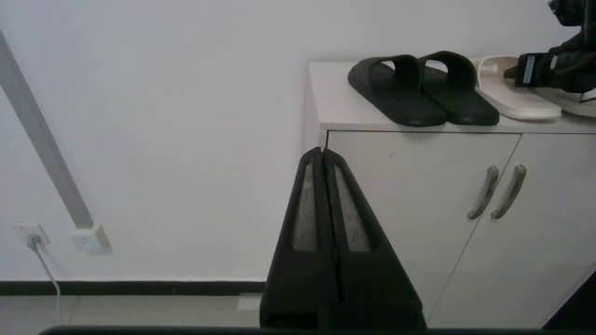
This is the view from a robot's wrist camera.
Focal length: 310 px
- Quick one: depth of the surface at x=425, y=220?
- ~42.5 centimetres
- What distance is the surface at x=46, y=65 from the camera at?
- ~55.0 centimetres
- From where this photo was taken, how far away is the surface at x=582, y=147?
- ~37.0 centimetres
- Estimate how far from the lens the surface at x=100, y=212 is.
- ~73.9 centimetres
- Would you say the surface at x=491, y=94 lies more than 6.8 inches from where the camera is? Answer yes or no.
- Yes
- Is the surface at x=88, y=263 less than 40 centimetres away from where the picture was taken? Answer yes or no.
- No
